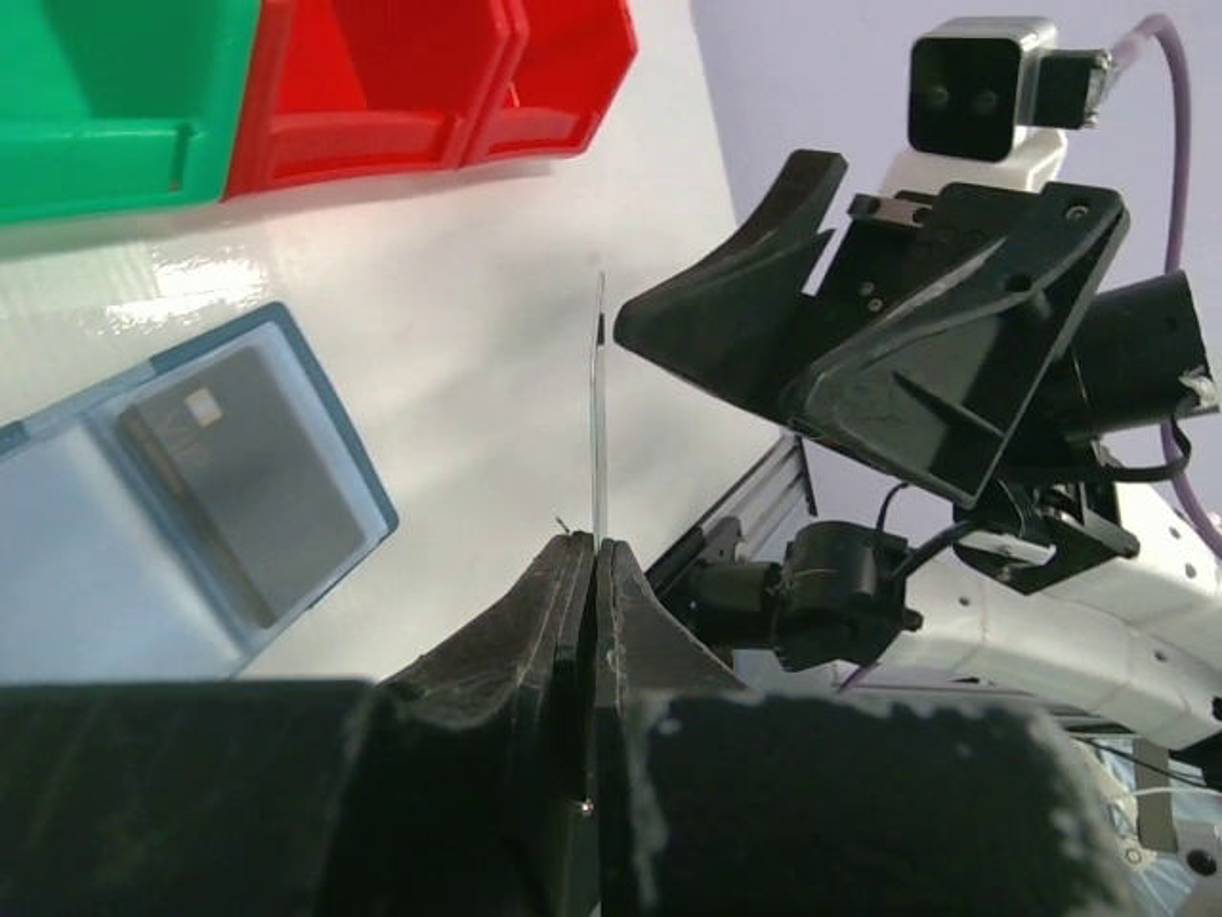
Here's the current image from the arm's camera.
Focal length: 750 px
Let's figure out how wide the grey credit card at [222, 440] is.
=> Around 5.3 centimetres, I'd say.
How far off is the grey credit card at [222, 440] from whoever took this picture?
=> That's 24.8 centimetres.
